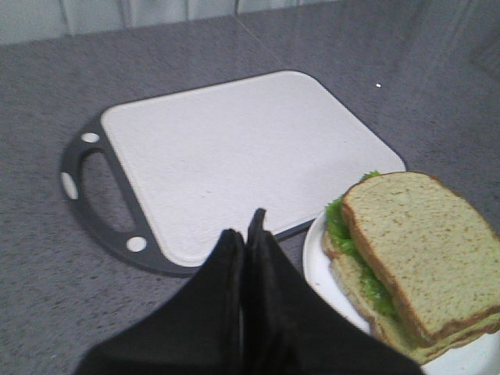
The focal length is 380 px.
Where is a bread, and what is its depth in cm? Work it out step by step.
Pixel: (426, 244)
Opposite edges: (355, 306), (482, 218)
Size in the image = √((482 - 355)² + (306 - 218)²) = 155 px
Physical size ≈ 13.2 cm
Distance = focal length × physical size / size in the image = 380 × 13.2 / 155 = 32.4 cm
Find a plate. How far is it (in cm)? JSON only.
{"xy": [478, 358], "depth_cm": 31.0}
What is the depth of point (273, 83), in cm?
54.6
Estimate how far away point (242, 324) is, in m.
0.101
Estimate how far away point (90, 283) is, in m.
0.319
